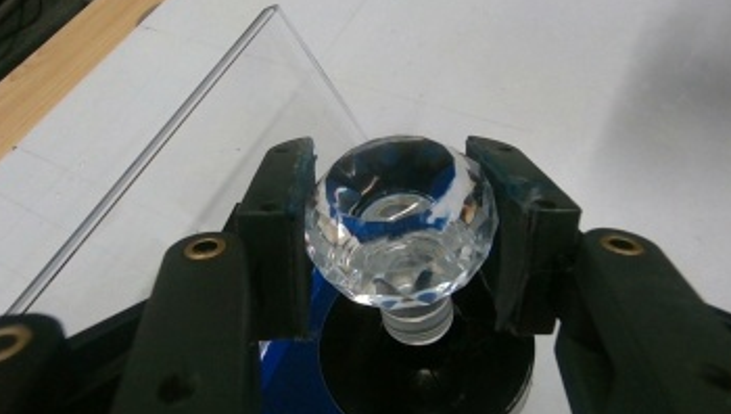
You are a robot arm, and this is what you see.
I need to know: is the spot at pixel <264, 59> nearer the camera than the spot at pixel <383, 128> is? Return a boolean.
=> True
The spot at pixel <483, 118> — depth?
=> 10 inches
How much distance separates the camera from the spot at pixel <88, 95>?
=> 12 inches
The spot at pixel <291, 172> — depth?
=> 4 inches
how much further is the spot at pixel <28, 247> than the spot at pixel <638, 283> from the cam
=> 7 inches
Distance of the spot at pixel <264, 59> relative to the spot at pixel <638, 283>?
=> 6 inches
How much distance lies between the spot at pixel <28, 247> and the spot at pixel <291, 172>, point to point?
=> 9 inches
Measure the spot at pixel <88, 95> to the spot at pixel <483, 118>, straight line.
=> 10 inches
